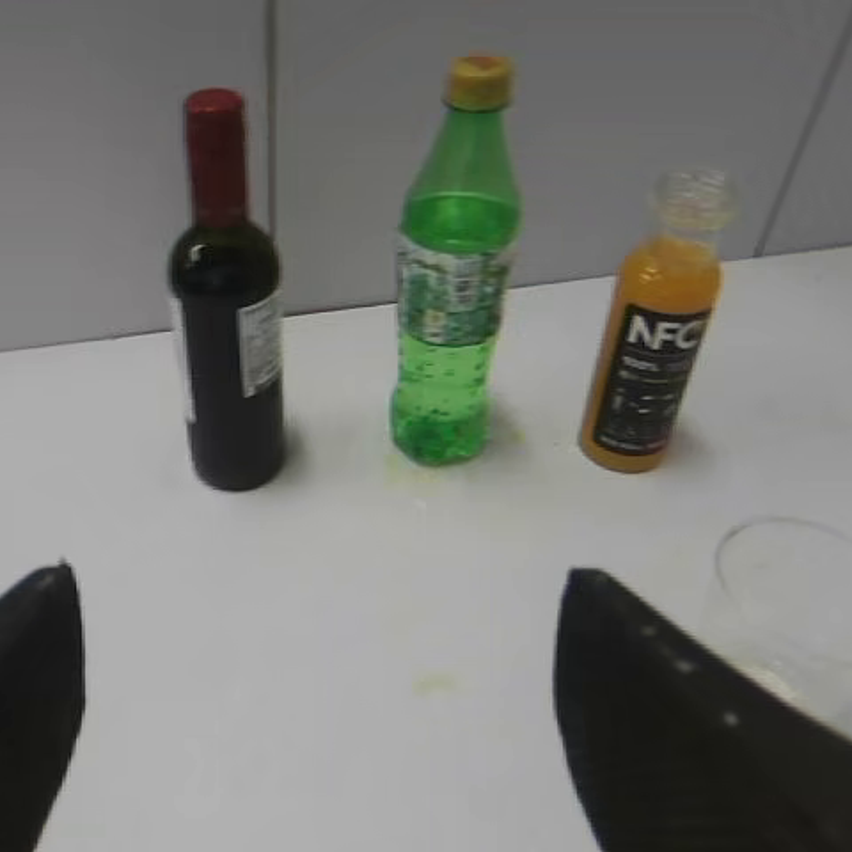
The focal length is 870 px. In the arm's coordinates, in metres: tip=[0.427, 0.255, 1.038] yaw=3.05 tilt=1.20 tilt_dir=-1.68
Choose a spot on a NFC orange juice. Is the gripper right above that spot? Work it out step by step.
NFC orange juice: pixel (654, 339)
Going straight down, the gripper lands: below the picture
Error right in the picture ≈ 0.194 m
Error up in the picture ≈ 0.313 m
Picture right, in the arm's axes = (cos(yaw), sin(yaw)) = (cos(3.05), sin(3.05)) = (-0.996, 0.091)
Picture up, in the arm's axes = (-sin(yaw), cos(yaw)) = (-0.091, -0.996)
Move = error right × picture right + error up × picture up = 0.194 × (-0.996, 0.091) + 0.313 × (-0.091, -0.996) = (-0.222, -0.294) m
Goal = tip + move = (0.427, 0.255) + (-0.222, -0.294) = (0.205, -0.039) m
Distance to move = √((-0.222)² + (-0.294)²) = 0.368 m
Lined up (within 0.02 m)? 0.368 ≥ 0.02, so no
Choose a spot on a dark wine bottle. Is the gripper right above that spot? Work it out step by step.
Dark wine bottle: pixel (229, 339)
Going straight down, the gripper lands: below the picture
Error right in the picture ≈ -0.035 m
Error up in the picture ≈ 0.294 m
Picture right, in the arm's axes = (cos(yaw), sin(yaw)) = (cos(3.05), sin(3.05)) = (-0.996, 0.091)
Picture up, in the arm's axes = (-sin(yaw), cos(yaw)) = (-0.091, -0.996)
Move = error right × picture right + error up × picture up = -0.035 × (-0.996, 0.091) + 0.294 × (-0.091, -0.996) = (0.008, -0.296) m
Goal = tip + move = (0.427, 0.255) + (0.008, -0.296) = (0.435, -0.041) m
Distance to move = √(0.008² + (-0.296)²) = 0.296 m
Lined up (within 0.02 m)? 0.296 ≥ 0.02, so no
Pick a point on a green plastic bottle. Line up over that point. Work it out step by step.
Green plastic bottle: pixel (457, 302)
Going straight down, the gripper lands: below the picture
Error right in the picture ≈ 0.086 m
Error up in the picture ≈ 0.320 m
Picture right, in the arm's axes = (cos(yaw), sin(yaw)) = (cos(3.05), sin(3.05)) = (-0.996, 0.091)
Picture up, in the arm's axes = (-sin(yaw), cos(yaw)) = (-0.091, -0.996)
Move = error right × picture right + error up × picture up = 0.086 × (-0.996, 0.091) + 0.320 × (-0.091, -0.996) = (-0.115, -0.311) m
Goal = tip + move = (0.427, 0.255) + (-0.115, -0.311) = (0.312, -0.056) m
Distance to move = √((-0.115)² + (-0.311)²) = 0.332 m
Already lined up (within 0.02 m)? 0.332 ≥ 0.02, so no
